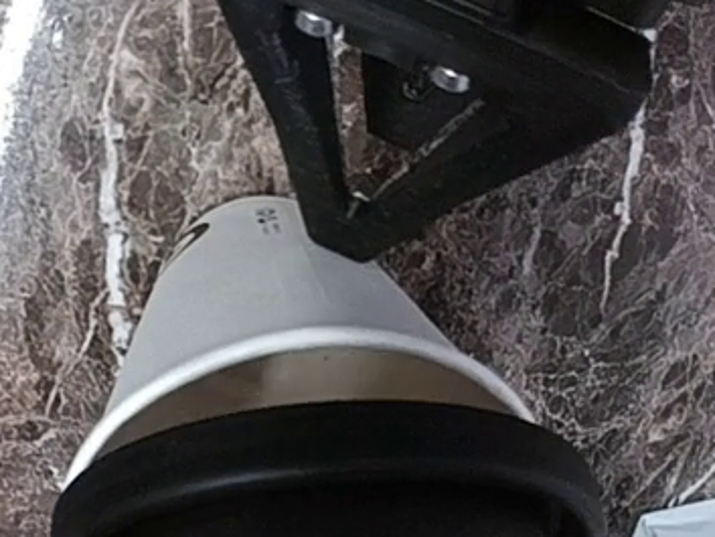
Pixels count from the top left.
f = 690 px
Which one is farther, camera-wise: the takeout coffee at pixel (278, 294) or point (410, 436)?
takeout coffee at pixel (278, 294)
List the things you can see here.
Paper cup, black gripper parts, black rounded object, marble-patterned surface
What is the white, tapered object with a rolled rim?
A paper cup
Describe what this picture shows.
A black gripper is over a white paper cup, with a black rounded object at the cup's rim, against a brown marble-patterned surface with white veins.
